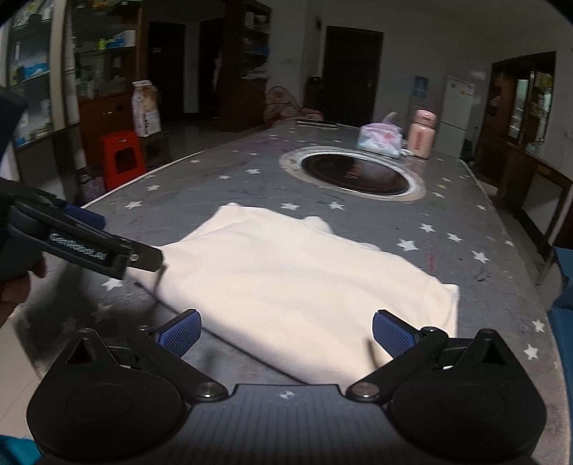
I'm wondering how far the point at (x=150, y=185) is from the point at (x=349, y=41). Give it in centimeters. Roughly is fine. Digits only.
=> 492
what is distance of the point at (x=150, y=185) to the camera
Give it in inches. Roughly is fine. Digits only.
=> 16
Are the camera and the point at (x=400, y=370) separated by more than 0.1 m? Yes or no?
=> No.
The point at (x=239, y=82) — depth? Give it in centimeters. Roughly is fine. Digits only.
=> 326
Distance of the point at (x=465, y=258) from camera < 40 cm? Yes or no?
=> Yes.
